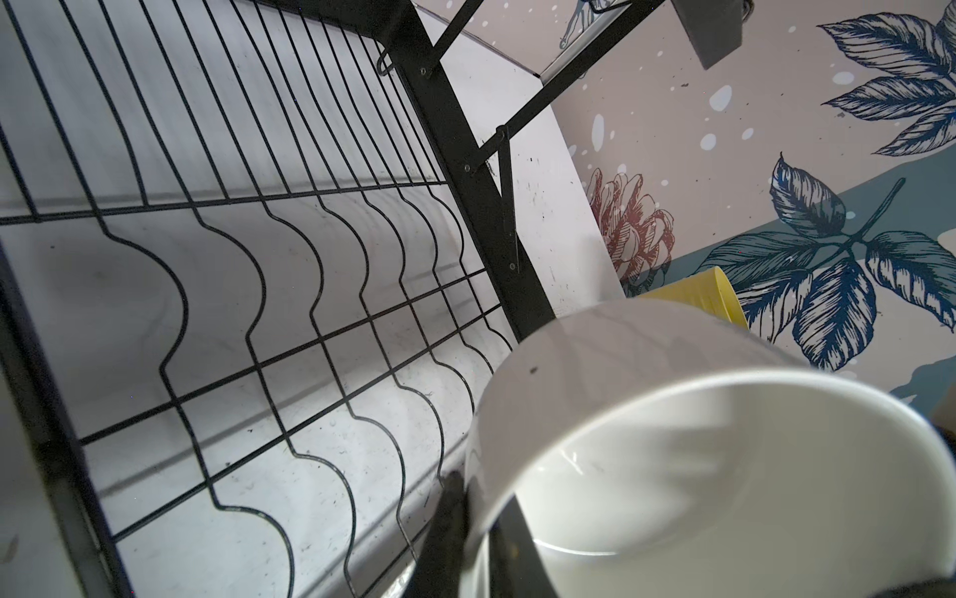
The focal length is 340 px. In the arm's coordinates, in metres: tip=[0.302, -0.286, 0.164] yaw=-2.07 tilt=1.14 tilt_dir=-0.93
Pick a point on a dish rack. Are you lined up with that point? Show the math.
Dish rack: at (237, 451)
Going straight down, the gripper lands at: (304, 490)
Error right in the picture ≈ -0.036 m
Error up in the picture ≈ 0.017 m
Picture right, in the arm's axes = (cos(yaw), sin(yaw)) = (cos(-2.07), sin(-2.07)) = (-0.479, -0.878)
Picture up, in the arm's axes = (-sin(yaw), cos(yaw)) = (0.878, -0.479)
Move = error right × picture right + error up × picture up = -0.036 × (-0.479, -0.878) + 0.017 × (0.878, -0.479) = (0.032, 0.023) m
Goal = tip + move = (0.302, -0.286) + (0.032, 0.023) = (0.334, -0.263) m
Distance to move = √(0.032² + 0.023²) = 0.039 m
Lined up (within 0.02 m)? 0.039 ≥ 0.02, so no
